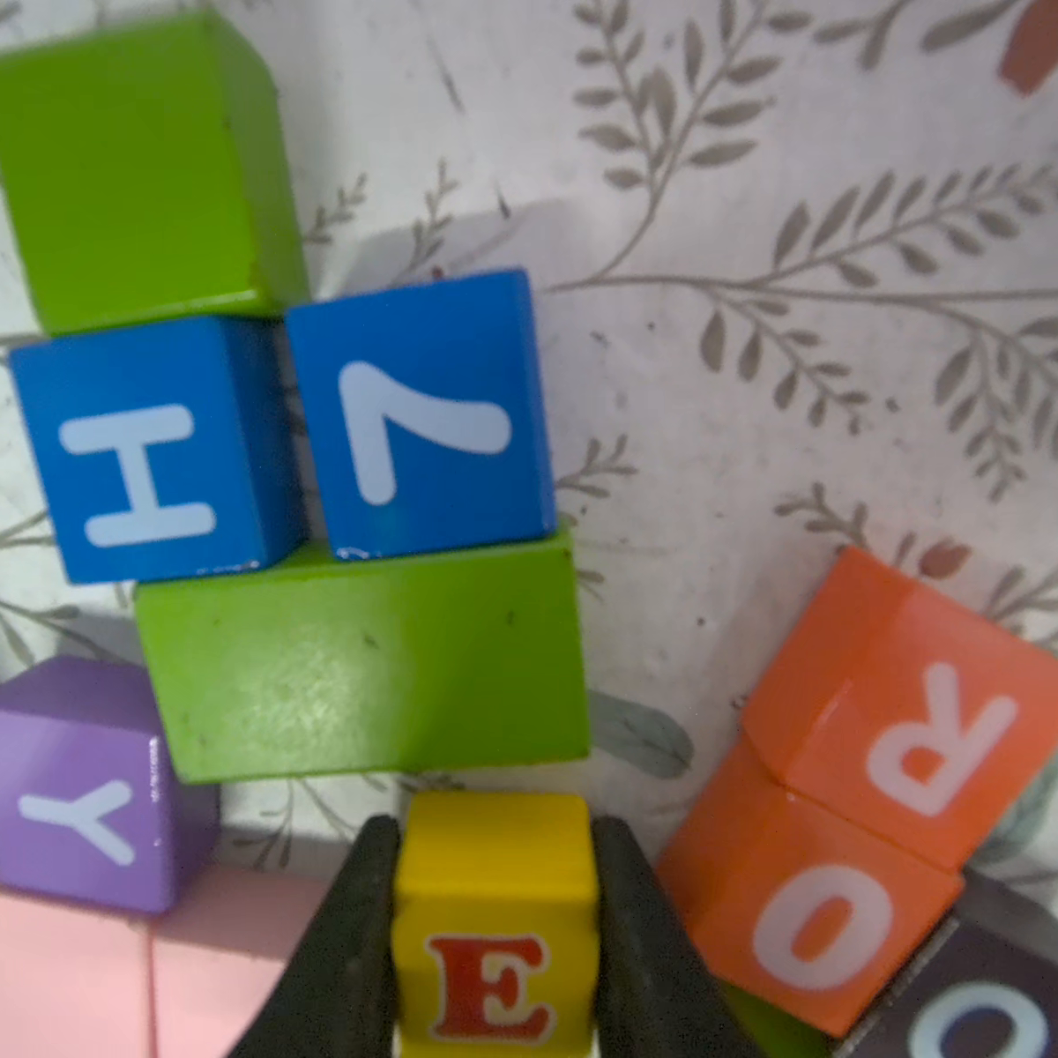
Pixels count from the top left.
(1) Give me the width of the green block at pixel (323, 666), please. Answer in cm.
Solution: Roughly 2.8 centimetres.
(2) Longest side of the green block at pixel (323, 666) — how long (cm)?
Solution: Roughly 5.9 centimetres.
